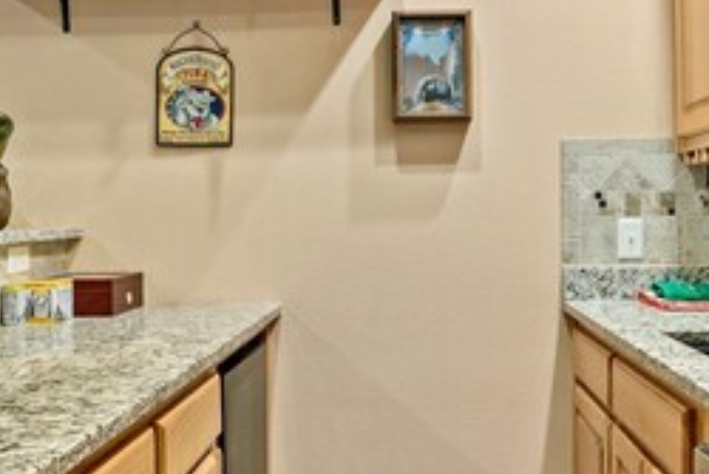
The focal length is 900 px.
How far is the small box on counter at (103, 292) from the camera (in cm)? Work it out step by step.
Opposite edges: (72, 296), (144, 293)
Actual size ~ 18.6 cm
Apparent size = sqrt((144 - 72)**2 + (296 - 293)**2) = 72 px
Distance from the camera = focal length * actual size / apparent size = 900 * 18.6 / 72 = 232.5 cm
